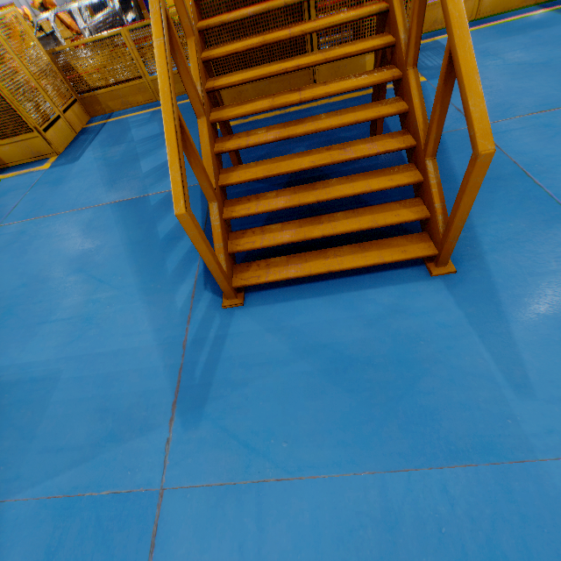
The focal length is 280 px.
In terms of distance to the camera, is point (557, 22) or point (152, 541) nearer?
point (152, 541)

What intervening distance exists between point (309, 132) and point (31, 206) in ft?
18.0

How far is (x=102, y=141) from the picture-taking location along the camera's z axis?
6.50 meters

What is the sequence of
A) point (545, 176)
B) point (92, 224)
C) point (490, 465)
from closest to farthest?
point (490, 465)
point (545, 176)
point (92, 224)

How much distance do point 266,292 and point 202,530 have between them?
1.94m

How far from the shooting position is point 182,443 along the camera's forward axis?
2.24m

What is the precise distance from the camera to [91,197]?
498 centimetres

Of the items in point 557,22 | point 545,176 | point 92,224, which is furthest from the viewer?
point 557,22

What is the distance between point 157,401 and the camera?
248cm

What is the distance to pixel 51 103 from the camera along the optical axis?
6.53 m

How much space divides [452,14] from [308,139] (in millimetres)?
2996

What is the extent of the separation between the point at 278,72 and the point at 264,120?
2.76 m

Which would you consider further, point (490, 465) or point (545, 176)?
point (545, 176)

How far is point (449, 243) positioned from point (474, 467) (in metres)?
1.68

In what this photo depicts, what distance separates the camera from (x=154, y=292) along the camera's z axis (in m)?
3.29

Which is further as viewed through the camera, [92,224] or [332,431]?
[92,224]

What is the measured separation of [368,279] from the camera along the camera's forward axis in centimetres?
283

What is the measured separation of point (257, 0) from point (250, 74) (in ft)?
10.3

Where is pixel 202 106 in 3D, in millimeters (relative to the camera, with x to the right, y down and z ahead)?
(-790, -1771, 2855)

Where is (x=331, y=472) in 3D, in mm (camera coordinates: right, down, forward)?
(354, 1330, 1938)

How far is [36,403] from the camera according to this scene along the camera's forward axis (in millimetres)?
2707

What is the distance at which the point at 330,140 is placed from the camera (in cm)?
459

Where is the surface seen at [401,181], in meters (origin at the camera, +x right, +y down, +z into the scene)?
(1.18, -0.96, 2.72)
